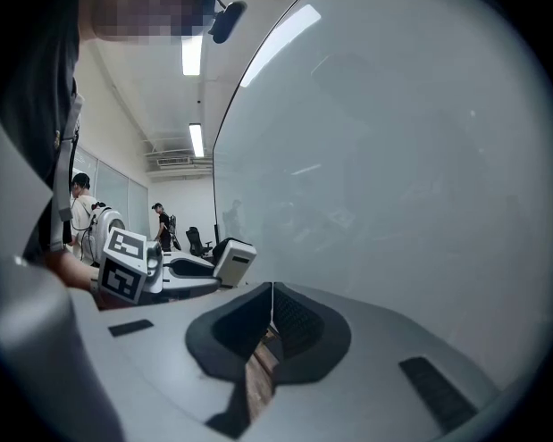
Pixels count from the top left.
<question>I need to know if the eraser located at [231, 260] is closer than 9 centimetres to the camera.</question>
<answer>no</answer>
<question>Compare the depth of the spot at pixel [371, 292] and the spot at pixel [183, 198]; which is closer to the camera?</question>
<answer>the spot at pixel [371, 292]</answer>
<question>How far back from the lens is the spot at pixel [372, 225]? Answer in centimeters.</question>
<answer>12.7 centimetres</answer>
<question>So how far away from us is the spot at pixel [298, 138] in this picture? Answer in centimeters.</question>
<answer>20.2 centimetres</answer>
<question>Find the distance between the spot at pixel [314, 128] and the camera. Answer in centimeters.</question>
<answer>17.3 centimetres</answer>
<question>farther from camera: the spot at pixel [304, 153] or the spot at pixel [226, 194]?</question>
<answer>the spot at pixel [226, 194]</answer>
